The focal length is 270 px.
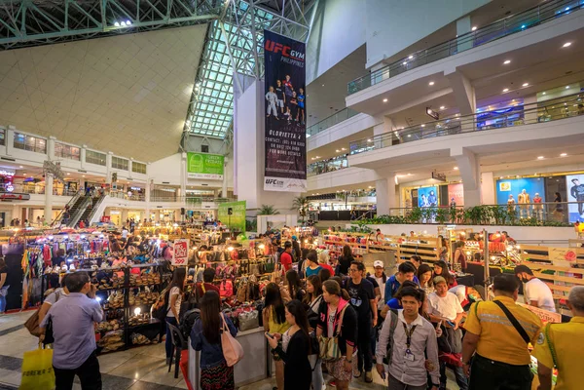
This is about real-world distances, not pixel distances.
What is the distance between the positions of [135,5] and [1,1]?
7.85 m

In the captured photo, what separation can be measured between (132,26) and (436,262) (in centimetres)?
2055

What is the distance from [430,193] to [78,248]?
19.4 m

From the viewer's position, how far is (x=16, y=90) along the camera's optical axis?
50.6ft

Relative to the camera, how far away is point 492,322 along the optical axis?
2.11 meters

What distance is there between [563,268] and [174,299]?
6.57 m

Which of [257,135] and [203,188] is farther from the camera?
[203,188]

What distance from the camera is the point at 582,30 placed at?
29.4 ft

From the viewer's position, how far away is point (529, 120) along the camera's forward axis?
998cm

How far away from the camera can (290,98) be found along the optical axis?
18266 millimetres

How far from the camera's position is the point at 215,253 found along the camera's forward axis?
6.46m

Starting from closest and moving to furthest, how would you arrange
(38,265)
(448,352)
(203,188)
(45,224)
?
1. (448,352)
2. (38,265)
3. (45,224)
4. (203,188)

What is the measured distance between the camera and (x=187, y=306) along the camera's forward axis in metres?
3.59

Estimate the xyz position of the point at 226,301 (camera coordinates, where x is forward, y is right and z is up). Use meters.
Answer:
(4.92, -1.20, -1.94)

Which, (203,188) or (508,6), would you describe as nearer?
(508,6)

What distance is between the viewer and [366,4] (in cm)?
1625

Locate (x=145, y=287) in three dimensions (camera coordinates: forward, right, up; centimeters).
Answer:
(532, -289, -181)

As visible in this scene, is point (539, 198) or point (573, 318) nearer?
point (573, 318)

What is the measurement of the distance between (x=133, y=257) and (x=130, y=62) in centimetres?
1753

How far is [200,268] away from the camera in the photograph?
559 centimetres

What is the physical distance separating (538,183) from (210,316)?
17.4 metres

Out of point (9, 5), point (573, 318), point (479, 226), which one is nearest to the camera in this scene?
point (573, 318)

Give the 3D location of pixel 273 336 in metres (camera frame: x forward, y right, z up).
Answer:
(2.68, -0.18, -1.40)
